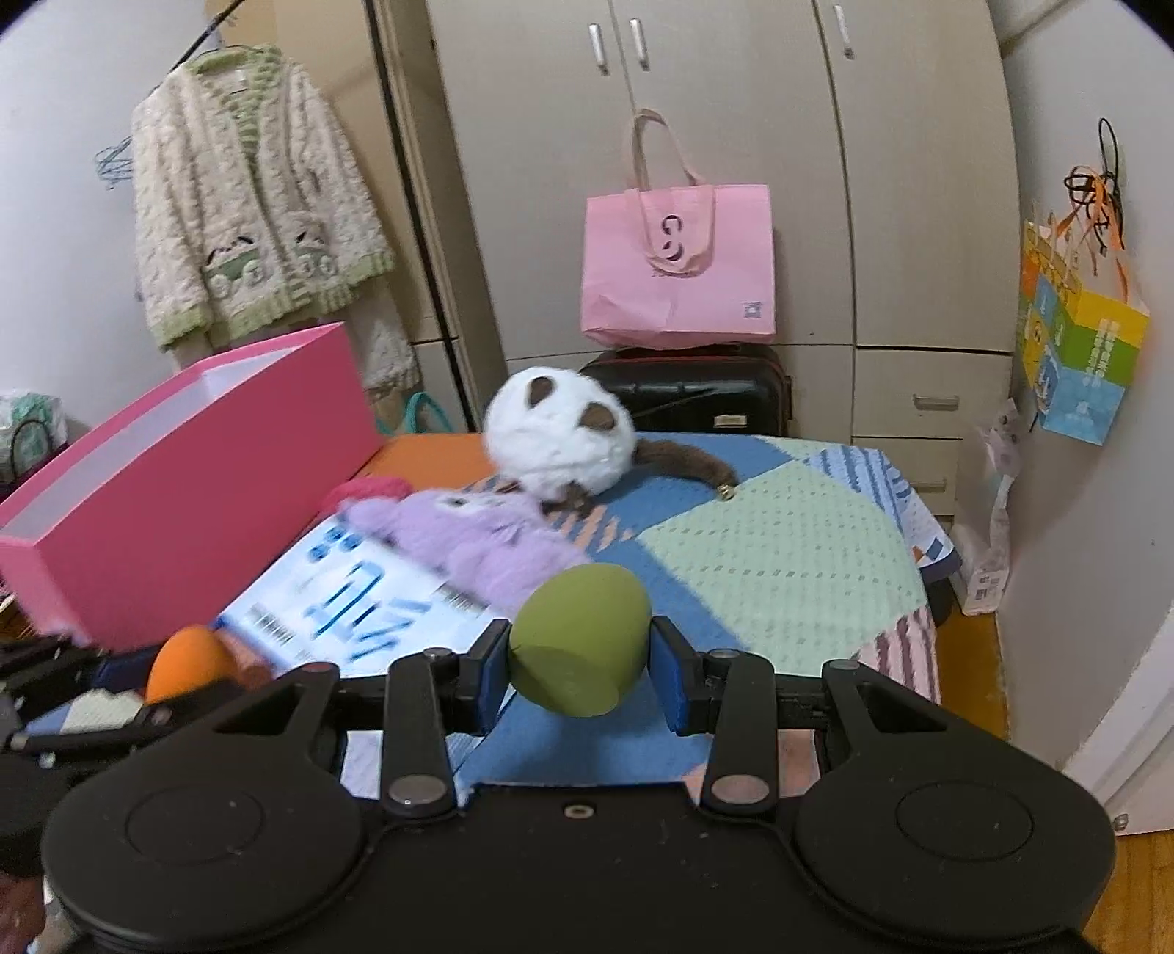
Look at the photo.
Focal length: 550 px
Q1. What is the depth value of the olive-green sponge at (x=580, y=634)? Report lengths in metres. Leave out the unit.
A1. 0.129

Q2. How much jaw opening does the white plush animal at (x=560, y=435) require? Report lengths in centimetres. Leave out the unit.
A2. 8.3

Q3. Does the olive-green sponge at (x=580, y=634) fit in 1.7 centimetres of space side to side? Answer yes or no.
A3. No

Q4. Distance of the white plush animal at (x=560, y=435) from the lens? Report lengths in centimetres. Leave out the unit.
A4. 28.1

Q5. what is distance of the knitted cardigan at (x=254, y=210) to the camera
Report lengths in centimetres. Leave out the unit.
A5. 82.0

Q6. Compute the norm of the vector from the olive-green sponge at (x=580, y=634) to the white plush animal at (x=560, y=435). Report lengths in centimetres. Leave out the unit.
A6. 16.7

